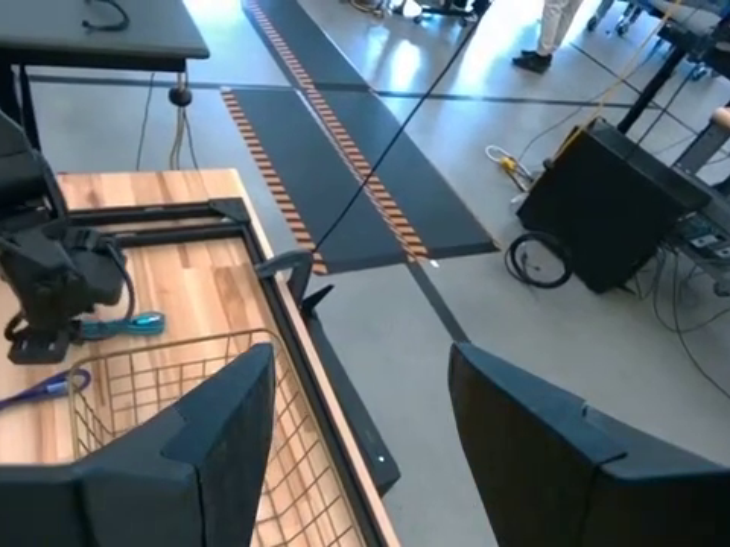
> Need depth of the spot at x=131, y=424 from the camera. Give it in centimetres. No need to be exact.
About 55 centimetres.
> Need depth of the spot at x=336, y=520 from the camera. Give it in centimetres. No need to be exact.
About 55 centimetres.
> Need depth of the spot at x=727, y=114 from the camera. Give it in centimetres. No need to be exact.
About 214 centimetres.
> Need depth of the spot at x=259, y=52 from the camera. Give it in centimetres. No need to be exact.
About 320 centimetres.
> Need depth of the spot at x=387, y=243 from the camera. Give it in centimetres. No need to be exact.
About 225 centimetres.
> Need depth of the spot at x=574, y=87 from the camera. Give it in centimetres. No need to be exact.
About 444 centimetres.
